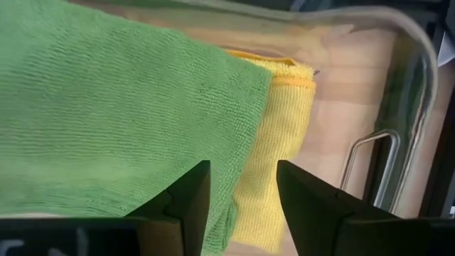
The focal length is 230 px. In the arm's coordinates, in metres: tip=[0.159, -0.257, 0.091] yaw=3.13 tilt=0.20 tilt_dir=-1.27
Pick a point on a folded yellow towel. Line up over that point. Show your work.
Folded yellow towel: at (276, 153)
Where the gripper would land: (244, 143)
Gap right in the picture: about 0.026 m
Gap up in the picture: about -0.012 m
Picture right, in the arm's axes = (cos(yaw), sin(yaw)) = (cos(3.13), sin(3.13)) = (-1.000, 0.012)
Picture up, in the arm's axes = (-sin(yaw), cos(yaw)) = (-0.012, -1.000)
Move = gap right * picture right + gap up * picture up = 0.026 * (-1.000, 0.012) + (-0.012) * (-0.012, -1.000) = (-0.026, 0.012) m
Goal = tip + move = (0.159, -0.257) + (-0.026, 0.012) = (0.133, -0.245) m
Distance to move = sqrt((-0.026)^2 + 0.012^2) = 0.029 m
Already lined up (within 0.02 m)? 0.029 >= 0.02, so no
